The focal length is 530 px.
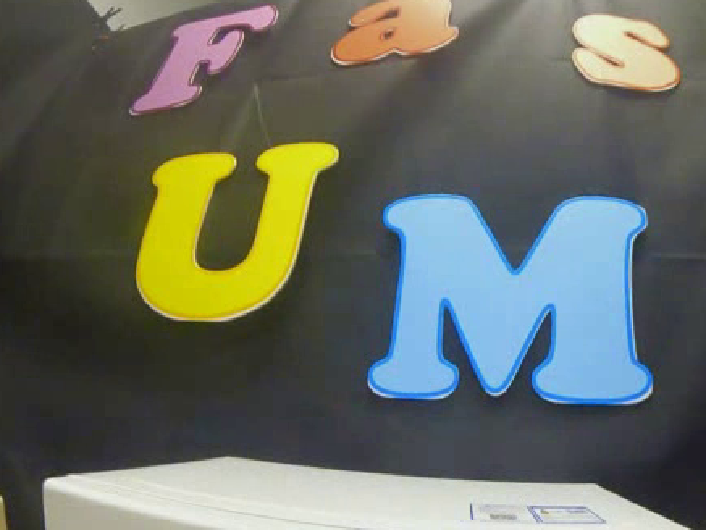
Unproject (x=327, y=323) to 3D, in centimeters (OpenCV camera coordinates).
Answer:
(-3.2, 8.1, 64.6)

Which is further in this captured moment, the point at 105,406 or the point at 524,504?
the point at 105,406

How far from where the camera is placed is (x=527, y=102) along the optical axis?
740mm

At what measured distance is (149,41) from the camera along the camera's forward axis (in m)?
1.090

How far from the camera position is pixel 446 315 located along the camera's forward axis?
607mm

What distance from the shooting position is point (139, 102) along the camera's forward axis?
0.965 metres

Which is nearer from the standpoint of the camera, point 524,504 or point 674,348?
point 524,504

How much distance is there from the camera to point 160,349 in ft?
2.276

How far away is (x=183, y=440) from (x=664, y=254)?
2.184ft

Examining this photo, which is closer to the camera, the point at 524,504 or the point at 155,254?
the point at 524,504

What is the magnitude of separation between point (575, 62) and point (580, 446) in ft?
2.252

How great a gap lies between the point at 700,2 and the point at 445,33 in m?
0.558

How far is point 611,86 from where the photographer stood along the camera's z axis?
727mm

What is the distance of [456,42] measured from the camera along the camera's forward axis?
2.777 feet

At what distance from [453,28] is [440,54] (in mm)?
93

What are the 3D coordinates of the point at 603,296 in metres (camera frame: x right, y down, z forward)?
(0.287, 0.035, 0.564)

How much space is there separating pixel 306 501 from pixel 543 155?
58.9cm

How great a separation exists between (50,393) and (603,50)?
1.080 m

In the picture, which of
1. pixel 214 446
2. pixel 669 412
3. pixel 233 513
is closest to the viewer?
pixel 233 513

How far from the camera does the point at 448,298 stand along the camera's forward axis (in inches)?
24.23

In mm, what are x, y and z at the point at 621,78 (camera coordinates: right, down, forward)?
(394, -368, 729)

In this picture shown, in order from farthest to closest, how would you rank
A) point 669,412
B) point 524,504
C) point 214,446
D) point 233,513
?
point 214,446
point 669,412
point 524,504
point 233,513

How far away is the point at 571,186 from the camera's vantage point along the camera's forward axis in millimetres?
649
